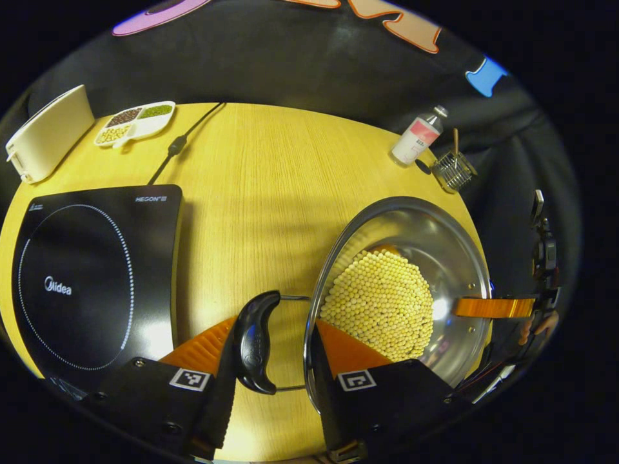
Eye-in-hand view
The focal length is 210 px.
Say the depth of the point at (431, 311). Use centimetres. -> About 22.7 centimetres.
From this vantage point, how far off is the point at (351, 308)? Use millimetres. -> It's about 195 millimetres away.
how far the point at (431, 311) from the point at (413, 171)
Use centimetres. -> Best guess: 33.5 centimetres.
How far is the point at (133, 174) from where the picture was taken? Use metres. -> 0.197 metres, roughly.
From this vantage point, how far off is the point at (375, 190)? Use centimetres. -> 32.0 centimetres, roughly.
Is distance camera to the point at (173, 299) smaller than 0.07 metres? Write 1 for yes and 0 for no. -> 0
